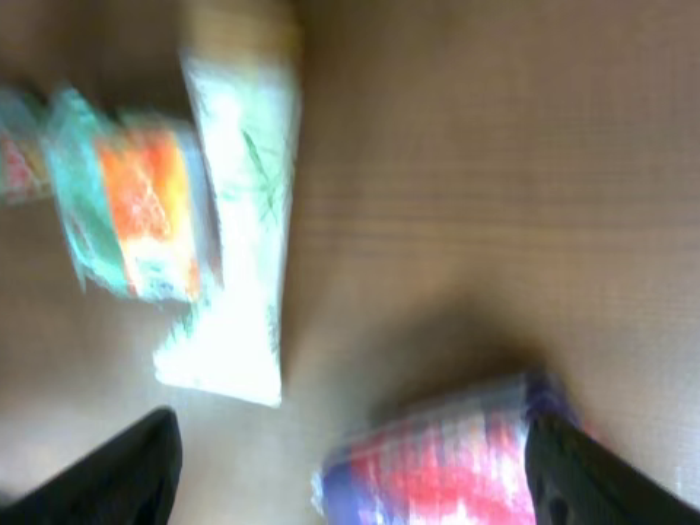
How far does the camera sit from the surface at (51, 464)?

~474 millimeters

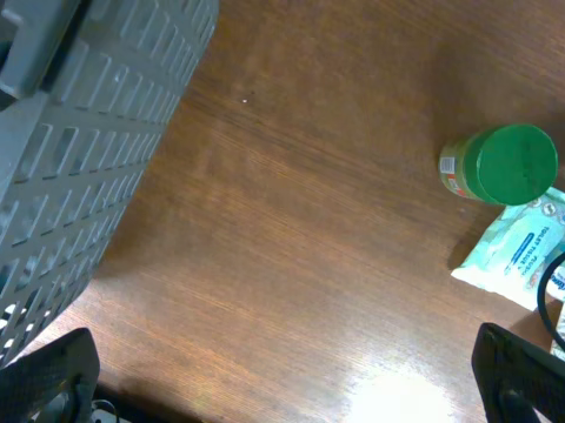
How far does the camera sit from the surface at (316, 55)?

~375 millimeters

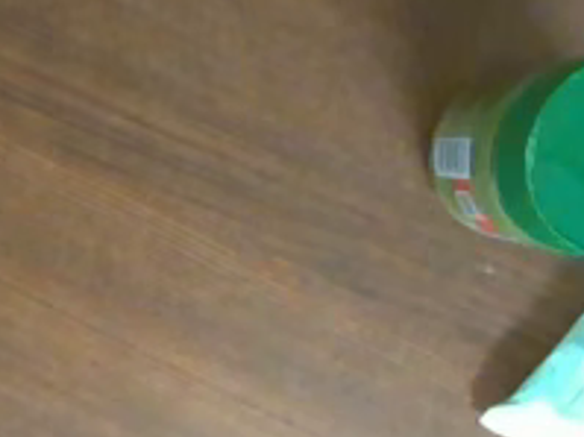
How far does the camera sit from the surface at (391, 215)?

~411 millimeters

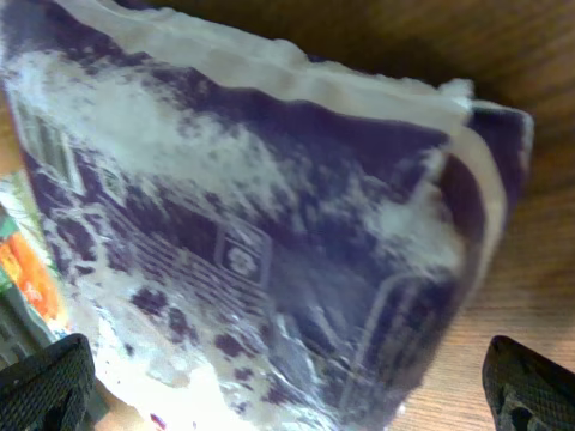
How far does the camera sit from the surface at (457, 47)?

~81 millimeters

